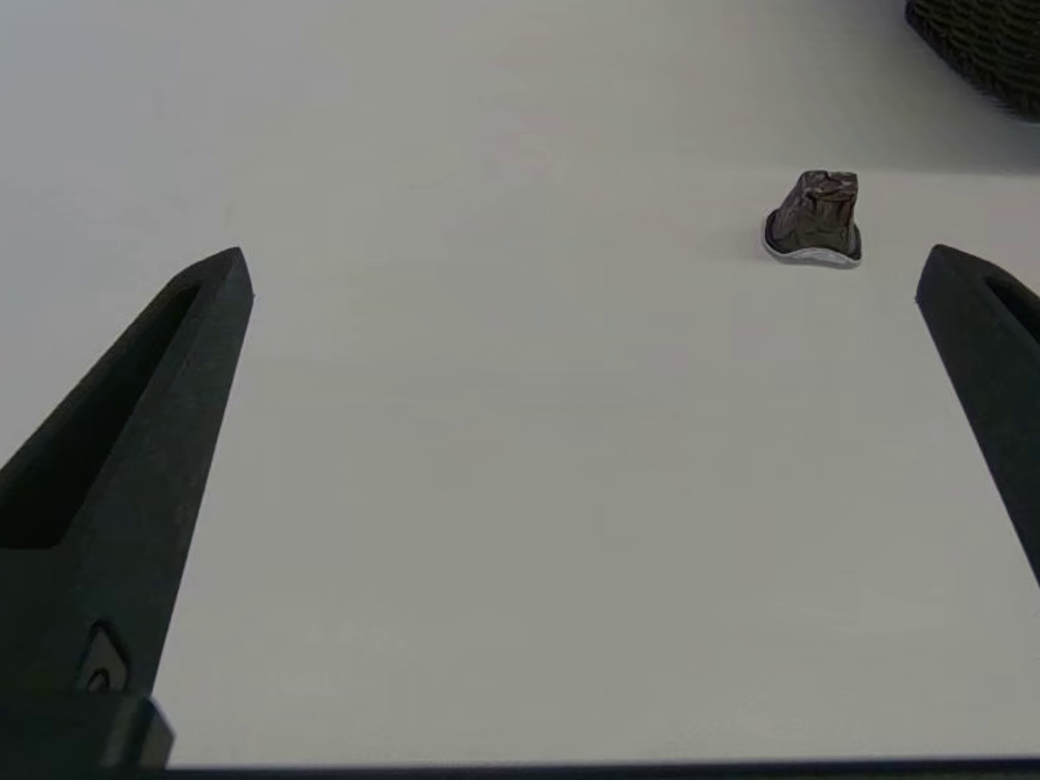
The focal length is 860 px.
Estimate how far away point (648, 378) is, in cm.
25.2
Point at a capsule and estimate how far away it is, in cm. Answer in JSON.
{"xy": [814, 217], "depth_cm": 29.4}
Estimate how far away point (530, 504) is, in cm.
21.7
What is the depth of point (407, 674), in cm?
18.3
